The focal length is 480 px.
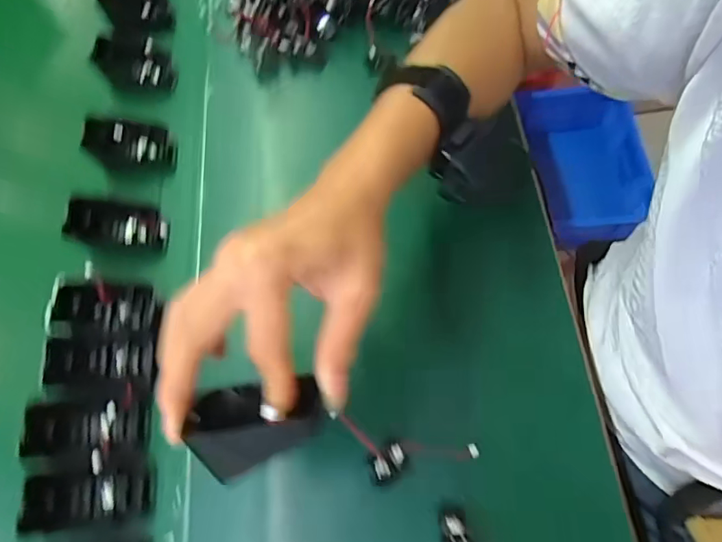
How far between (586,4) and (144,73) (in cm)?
42.9

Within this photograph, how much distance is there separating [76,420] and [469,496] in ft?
0.979

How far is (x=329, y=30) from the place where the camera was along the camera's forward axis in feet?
1.690

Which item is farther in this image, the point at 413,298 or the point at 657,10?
the point at 413,298

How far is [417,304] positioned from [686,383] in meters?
0.211

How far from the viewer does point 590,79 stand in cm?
31.4

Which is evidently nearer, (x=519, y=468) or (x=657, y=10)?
(x=657, y=10)

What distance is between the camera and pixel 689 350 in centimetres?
32.2

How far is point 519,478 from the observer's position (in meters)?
0.374

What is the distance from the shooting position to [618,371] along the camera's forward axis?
0.409 metres

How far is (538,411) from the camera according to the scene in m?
0.391

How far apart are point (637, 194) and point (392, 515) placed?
1.120 m

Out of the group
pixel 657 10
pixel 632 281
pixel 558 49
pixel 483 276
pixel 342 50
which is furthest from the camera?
pixel 342 50

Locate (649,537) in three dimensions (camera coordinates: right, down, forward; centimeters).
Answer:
(25.5, 23.5, 40.4)

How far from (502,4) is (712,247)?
0.747 feet

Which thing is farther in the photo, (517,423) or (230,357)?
(517,423)

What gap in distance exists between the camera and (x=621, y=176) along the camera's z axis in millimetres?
1161

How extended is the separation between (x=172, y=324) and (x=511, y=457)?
0.923 feet

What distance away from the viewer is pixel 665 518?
37.9 cm

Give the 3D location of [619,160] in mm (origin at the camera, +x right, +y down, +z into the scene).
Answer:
(643, -275, 1145)

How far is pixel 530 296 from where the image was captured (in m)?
0.402

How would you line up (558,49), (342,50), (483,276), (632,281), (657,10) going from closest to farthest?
(657,10) < (558,49) < (632,281) < (483,276) < (342,50)

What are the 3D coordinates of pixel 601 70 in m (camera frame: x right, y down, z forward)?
(0.152, -0.127, 0.293)
